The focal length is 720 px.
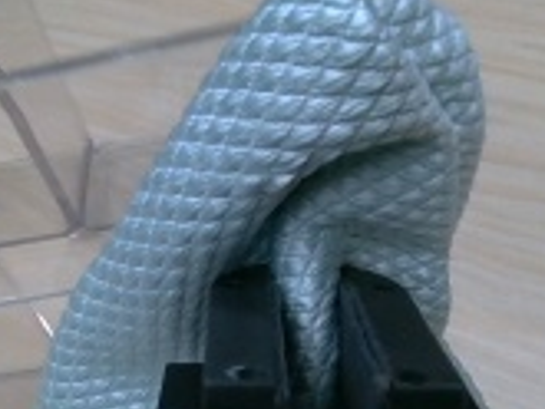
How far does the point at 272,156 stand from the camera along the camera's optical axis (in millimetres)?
88

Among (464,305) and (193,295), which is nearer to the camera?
(193,295)

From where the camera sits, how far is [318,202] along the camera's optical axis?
95 millimetres

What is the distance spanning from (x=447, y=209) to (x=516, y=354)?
108mm

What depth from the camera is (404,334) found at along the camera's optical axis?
8.1 centimetres

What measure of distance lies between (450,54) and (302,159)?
0.02 m

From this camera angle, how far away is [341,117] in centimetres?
8.7

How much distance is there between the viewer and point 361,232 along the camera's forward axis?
0.10 meters

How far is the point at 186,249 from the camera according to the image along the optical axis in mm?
92

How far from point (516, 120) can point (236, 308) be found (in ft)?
0.65

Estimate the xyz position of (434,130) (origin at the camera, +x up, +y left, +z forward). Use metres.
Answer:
(0.009, -0.020, 0.092)

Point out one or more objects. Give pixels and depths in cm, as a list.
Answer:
- pale blue-grey cloth (308,206): 9.5 cm

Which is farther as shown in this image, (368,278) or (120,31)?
(120,31)

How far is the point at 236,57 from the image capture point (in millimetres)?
87

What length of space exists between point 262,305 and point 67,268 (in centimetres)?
16.4

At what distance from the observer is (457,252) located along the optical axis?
0.22 m

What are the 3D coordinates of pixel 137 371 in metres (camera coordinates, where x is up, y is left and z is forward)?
(-0.024, 0.019, 0.100)

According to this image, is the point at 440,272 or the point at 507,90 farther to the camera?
the point at 507,90
